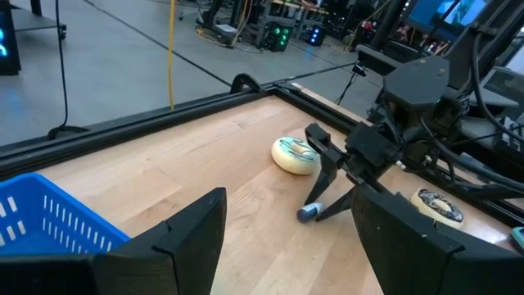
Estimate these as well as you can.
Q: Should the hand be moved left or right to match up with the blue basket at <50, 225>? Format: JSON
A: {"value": "left"}
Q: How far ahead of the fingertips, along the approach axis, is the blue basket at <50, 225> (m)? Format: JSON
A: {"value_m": 0.091}
